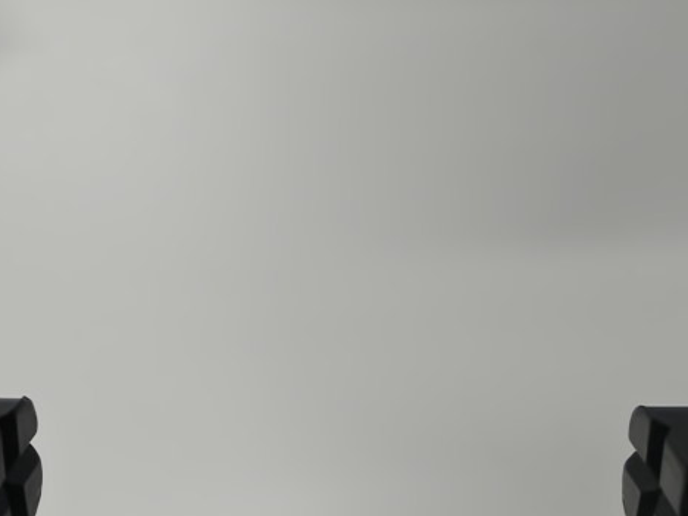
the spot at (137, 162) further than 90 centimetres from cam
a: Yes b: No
b
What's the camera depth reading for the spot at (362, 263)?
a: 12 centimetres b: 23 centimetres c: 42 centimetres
c
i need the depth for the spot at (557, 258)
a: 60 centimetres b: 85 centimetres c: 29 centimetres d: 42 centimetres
d
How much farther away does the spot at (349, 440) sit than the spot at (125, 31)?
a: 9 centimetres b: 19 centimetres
a
